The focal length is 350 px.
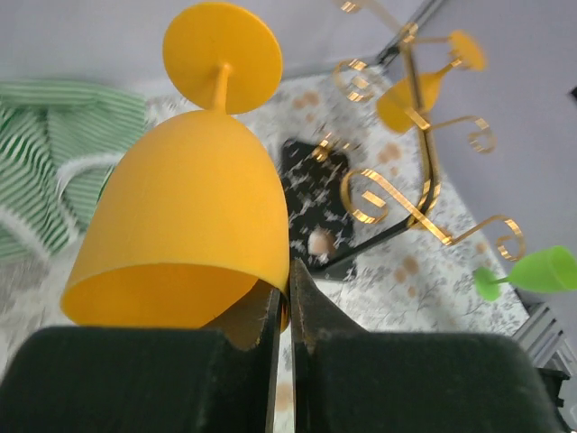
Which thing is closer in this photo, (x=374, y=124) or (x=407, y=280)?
(x=407, y=280)

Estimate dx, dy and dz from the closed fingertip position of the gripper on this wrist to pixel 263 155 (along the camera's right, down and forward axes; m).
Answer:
(-0.008, -0.047, 0.004)

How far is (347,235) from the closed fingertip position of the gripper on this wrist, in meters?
0.502

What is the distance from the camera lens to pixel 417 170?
81.0cm

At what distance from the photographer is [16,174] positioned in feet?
1.473

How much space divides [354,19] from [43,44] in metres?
0.563

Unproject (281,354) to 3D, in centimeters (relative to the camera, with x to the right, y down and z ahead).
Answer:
(-1.4, 20.3, 53.5)

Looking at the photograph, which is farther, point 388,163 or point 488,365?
point 388,163

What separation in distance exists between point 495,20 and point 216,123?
81.9 cm

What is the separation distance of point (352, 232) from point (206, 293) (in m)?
0.509

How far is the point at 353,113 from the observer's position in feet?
2.584

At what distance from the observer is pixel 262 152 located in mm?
155

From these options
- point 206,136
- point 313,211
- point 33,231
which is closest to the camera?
point 206,136

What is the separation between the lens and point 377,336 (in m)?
0.035

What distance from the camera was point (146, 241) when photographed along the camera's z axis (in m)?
0.102

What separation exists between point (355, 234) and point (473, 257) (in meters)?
0.317

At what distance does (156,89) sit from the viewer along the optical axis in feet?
1.986

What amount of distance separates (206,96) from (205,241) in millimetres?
155

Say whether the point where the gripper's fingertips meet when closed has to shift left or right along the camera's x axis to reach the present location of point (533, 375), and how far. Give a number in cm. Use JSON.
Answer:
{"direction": "right", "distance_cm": 2.7}

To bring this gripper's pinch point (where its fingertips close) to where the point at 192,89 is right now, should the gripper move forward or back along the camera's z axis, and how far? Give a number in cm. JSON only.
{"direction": "forward", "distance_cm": 7.7}

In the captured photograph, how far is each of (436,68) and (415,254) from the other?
47.1 cm

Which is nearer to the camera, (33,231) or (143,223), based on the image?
(143,223)

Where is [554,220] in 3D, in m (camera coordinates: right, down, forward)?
(0.576, -0.002, 0.755)

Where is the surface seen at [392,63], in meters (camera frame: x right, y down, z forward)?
(0.272, -0.421, 0.928)

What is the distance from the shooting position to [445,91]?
0.847 meters

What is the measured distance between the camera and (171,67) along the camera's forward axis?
216 millimetres

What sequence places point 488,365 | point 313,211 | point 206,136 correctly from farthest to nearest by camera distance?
point 313,211
point 206,136
point 488,365
